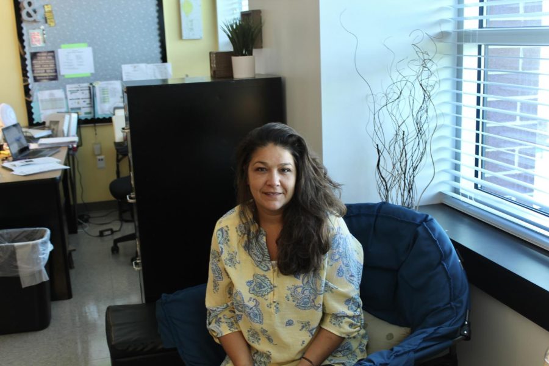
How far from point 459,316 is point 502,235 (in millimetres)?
506

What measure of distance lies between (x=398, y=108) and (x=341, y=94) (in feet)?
0.81

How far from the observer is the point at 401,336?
205 centimetres

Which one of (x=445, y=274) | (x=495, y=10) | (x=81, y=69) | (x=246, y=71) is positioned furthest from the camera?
(x=81, y=69)

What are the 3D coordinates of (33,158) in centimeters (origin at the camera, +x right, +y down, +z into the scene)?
(-175, -18, 441)

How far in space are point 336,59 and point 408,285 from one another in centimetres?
92

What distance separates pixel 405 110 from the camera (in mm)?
2496

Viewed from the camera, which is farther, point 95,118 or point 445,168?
point 95,118

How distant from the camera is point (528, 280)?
5.98 feet

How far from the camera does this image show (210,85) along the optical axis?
8.83ft

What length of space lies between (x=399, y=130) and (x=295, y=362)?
1056 mm

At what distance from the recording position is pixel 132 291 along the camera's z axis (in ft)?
13.5

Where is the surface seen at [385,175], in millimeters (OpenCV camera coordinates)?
(469, -32, 2551)

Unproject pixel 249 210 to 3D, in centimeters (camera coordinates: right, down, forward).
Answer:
(-8, 9, 207)

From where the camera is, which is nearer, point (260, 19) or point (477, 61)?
point (477, 61)

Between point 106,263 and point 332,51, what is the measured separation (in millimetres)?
2944

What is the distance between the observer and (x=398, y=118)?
2.49 meters

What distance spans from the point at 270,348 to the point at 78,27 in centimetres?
437

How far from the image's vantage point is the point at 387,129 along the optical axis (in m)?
2.51

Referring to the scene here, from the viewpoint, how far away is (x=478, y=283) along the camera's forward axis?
81.7 inches

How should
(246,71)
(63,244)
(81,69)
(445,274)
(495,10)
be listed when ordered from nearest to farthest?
(445,274), (495,10), (246,71), (63,244), (81,69)

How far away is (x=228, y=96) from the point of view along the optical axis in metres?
2.73

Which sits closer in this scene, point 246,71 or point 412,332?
point 412,332
